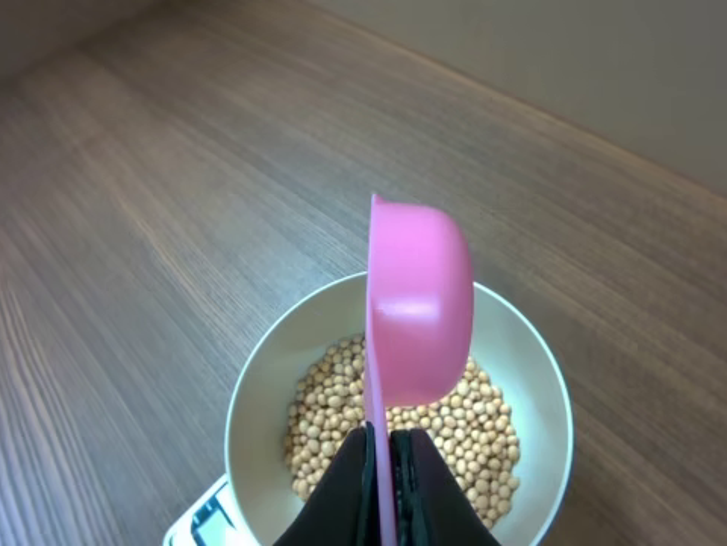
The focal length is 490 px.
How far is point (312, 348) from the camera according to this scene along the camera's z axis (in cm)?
29.9

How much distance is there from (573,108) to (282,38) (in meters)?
0.41

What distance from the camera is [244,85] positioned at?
615 mm

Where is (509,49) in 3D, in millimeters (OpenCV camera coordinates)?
(145, -220, 474)

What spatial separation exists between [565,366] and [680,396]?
74 millimetres

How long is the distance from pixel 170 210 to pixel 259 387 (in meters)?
0.30

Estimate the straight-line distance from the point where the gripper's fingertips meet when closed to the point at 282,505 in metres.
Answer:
0.19

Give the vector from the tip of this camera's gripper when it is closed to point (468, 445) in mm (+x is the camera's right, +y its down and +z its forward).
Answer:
(54, 61, 175)

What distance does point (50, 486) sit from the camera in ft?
1.18

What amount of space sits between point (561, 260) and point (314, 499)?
14.27 inches

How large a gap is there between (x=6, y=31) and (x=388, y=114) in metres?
0.57

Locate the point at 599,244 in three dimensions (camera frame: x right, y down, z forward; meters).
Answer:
(0.192, -0.023, 0.387)

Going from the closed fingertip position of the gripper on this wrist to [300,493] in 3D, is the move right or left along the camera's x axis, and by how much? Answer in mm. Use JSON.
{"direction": "left", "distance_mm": 39}

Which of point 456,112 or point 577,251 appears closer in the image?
point 577,251

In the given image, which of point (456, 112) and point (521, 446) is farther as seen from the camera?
point (456, 112)

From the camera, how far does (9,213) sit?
1.808 ft

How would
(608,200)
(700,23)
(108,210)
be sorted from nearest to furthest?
(700,23), (608,200), (108,210)

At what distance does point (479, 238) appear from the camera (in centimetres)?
41.3

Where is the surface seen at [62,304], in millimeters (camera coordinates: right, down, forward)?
(-273, 28, 459)

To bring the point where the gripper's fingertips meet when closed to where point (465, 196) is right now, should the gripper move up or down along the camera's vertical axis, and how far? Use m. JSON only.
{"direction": "up", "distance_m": 0.104}

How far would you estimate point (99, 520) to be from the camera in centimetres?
33.8

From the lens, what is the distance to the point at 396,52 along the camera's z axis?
59.8 centimetres

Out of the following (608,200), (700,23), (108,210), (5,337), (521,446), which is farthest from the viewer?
(108,210)

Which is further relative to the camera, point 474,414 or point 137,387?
point 137,387

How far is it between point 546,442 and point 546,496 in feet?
0.11

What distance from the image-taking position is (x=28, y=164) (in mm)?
599

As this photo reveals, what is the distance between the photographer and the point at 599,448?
303mm
